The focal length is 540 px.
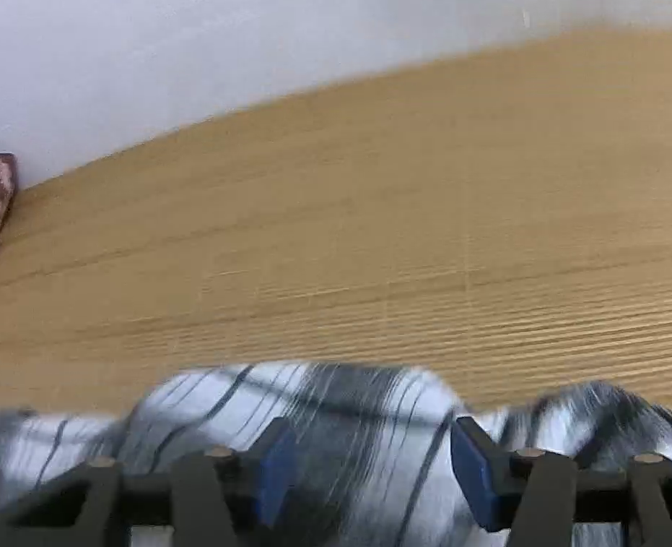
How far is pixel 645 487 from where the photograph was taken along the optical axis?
7.6cm

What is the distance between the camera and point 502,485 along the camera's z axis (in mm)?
93

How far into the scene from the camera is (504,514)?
0.301 feet

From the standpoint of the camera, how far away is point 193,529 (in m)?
0.07

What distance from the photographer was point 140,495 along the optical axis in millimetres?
85

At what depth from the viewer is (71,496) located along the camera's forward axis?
82 millimetres

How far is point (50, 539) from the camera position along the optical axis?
62 millimetres

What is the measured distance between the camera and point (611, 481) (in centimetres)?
8.4
